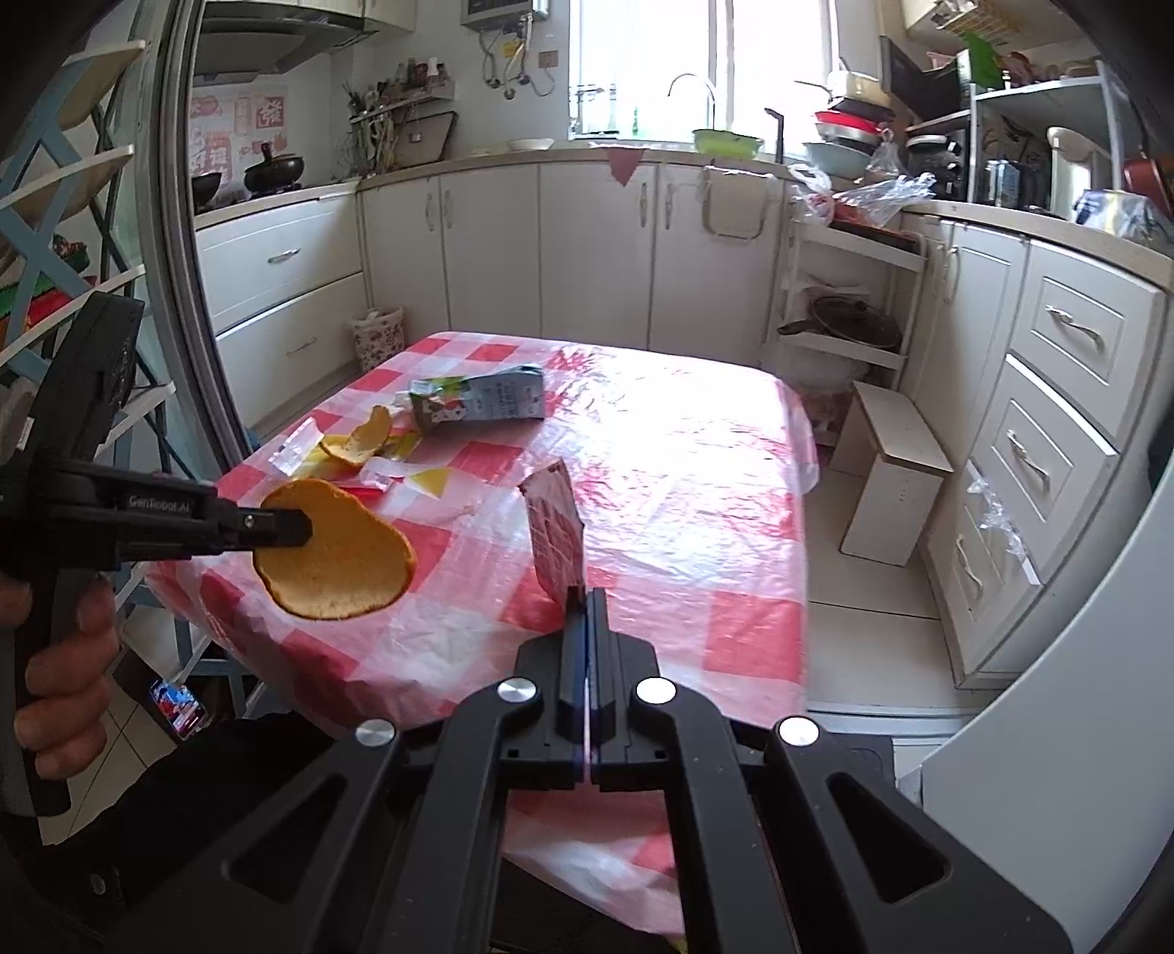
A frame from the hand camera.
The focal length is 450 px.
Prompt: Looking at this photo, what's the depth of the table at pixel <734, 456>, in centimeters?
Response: 37.6 cm

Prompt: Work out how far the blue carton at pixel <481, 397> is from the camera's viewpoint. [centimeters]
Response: 39.2 cm

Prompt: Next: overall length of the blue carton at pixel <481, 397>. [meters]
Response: 0.123 m

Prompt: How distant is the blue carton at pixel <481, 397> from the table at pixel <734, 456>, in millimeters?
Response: 230 mm

